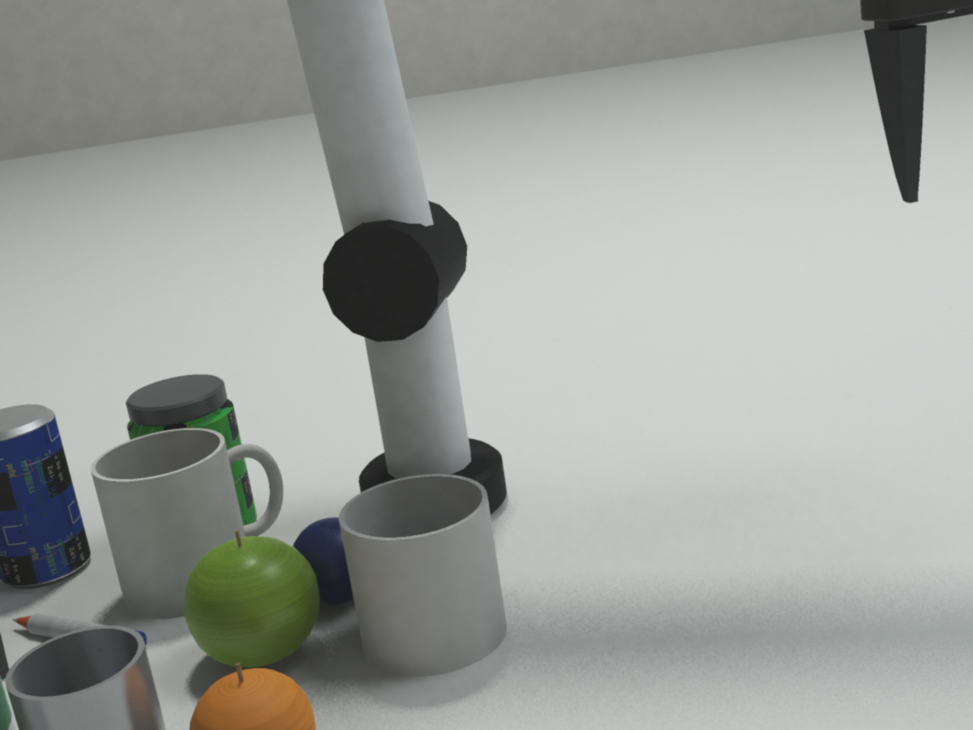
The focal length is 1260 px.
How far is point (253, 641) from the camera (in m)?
0.734
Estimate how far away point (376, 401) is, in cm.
92.1
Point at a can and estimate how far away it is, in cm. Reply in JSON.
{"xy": [37, 502], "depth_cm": 89.8}
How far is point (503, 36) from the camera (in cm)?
376.2
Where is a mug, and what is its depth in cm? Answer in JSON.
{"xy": [173, 510], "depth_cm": 82.2}
